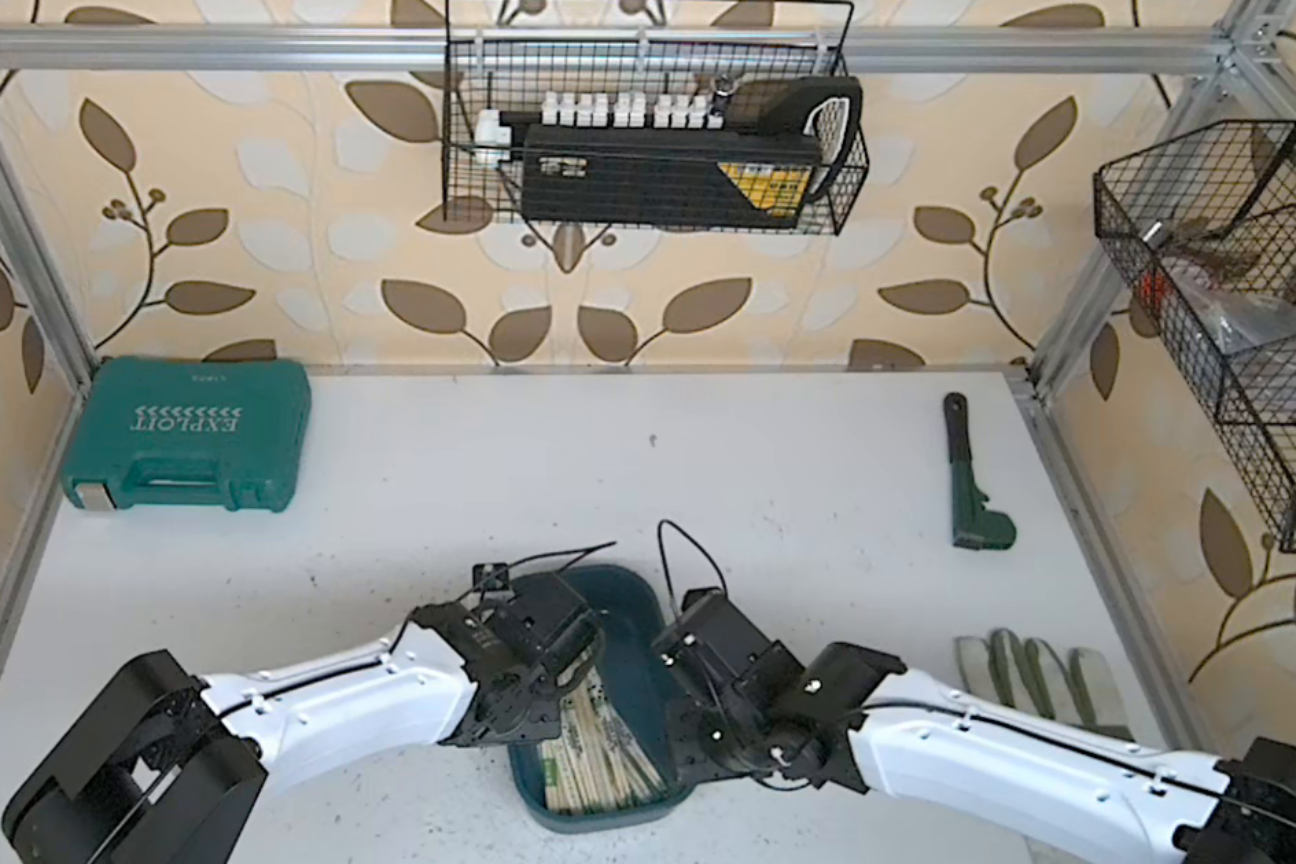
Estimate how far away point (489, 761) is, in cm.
92.3
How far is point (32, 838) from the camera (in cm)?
48.4
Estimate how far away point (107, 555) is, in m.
1.073
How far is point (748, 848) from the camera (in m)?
0.875
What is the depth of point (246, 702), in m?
0.504
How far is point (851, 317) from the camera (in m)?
1.201
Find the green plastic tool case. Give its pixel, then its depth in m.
(221, 430), 1.104 m
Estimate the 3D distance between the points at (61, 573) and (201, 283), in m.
0.359
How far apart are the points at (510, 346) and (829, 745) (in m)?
0.737
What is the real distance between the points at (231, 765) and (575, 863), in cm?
48.0
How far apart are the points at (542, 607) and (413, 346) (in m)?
0.593
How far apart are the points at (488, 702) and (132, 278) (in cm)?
76.1
